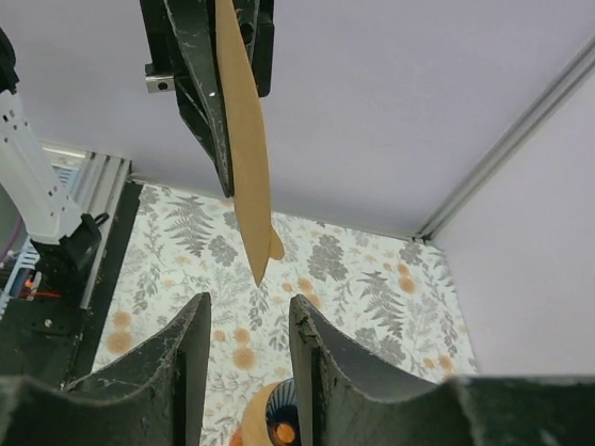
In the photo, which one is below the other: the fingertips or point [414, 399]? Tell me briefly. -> In the photo, point [414, 399] is below the fingertips.
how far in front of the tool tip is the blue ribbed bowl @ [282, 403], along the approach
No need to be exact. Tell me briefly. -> Approx. 10 centimetres.
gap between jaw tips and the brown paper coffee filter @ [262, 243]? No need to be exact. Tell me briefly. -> Estimated at 5 centimetres.
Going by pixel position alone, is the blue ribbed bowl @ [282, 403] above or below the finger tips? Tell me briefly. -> The blue ribbed bowl @ [282, 403] appears below the finger tips in the photo.
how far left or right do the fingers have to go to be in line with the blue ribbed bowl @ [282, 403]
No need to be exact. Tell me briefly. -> Roughly 4 centimetres to the right.
